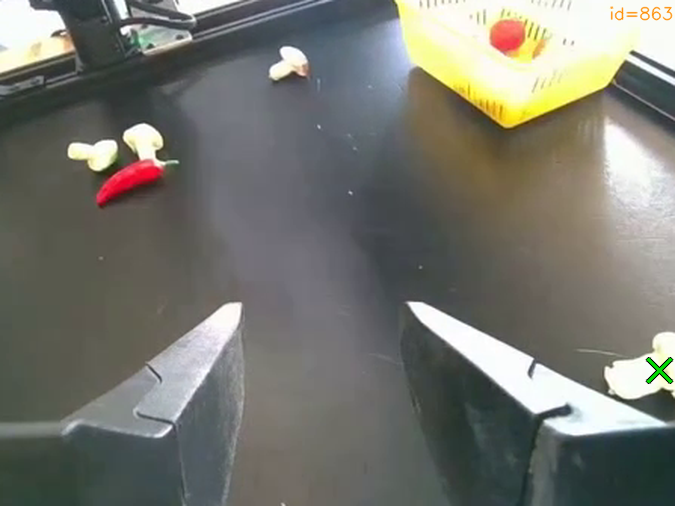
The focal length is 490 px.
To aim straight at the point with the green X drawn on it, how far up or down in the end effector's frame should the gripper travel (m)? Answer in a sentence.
Jog 0.069 m down.
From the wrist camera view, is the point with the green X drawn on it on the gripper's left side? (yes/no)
no
